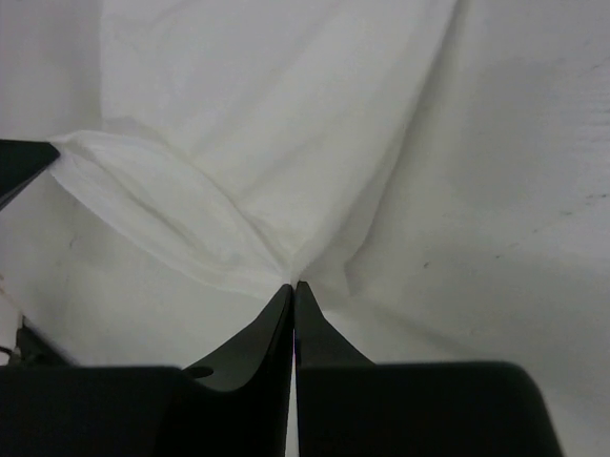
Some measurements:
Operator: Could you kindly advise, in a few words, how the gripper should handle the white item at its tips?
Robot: Pinch an edge gently; avoid yanking.
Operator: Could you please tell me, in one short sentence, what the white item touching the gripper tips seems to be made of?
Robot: It seems to be made of thin, soft cloth.
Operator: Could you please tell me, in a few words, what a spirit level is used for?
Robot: Checking that surfaces are level or plumb
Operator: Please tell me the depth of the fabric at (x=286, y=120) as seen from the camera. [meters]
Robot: 0.231 metres
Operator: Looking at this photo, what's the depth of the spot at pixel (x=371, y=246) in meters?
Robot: 0.197 metres
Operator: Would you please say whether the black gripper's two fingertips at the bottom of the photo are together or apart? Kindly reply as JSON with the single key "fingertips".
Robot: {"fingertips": "together"}
